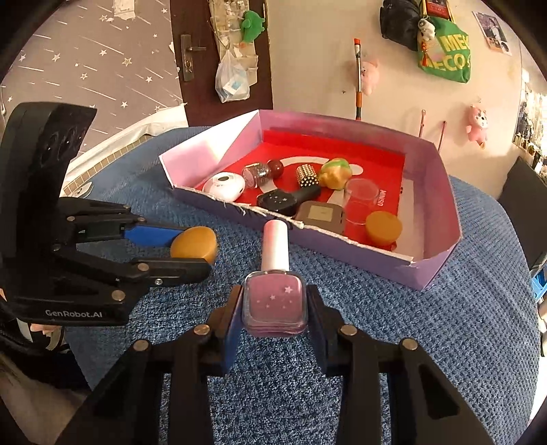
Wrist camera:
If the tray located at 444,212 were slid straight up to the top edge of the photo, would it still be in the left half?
No
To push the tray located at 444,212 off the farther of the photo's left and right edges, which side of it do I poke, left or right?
Right
